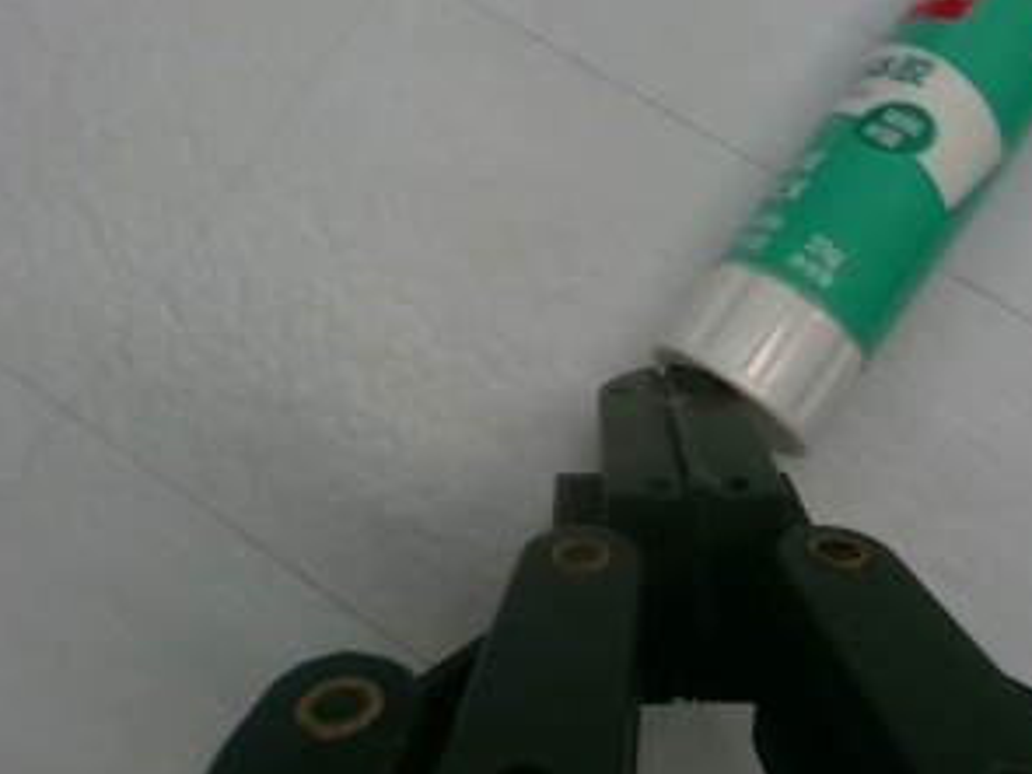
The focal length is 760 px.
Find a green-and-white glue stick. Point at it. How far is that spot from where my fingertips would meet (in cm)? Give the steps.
Where the fingertips would meet: pixel (653, 432), depth ≈ 11.2 cm
Green-and-white glue stick: pixel (792, 309), depth ≈ 10.6 cm
Ahead = object depth - fingertip depth = 10.6 - 11.2 = -0.6 cm
Right of the fingertips ≈ 1.9 cm
Down from the fingertips ≈ -1.7 cm
Total distance = √(ahead² + right² + down²) = √((-0.6)² + 1.9² + (-1.7)²) = 2.6 cm
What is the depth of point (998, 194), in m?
0.12
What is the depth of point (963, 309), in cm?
12.0
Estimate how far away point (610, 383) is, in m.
0.11
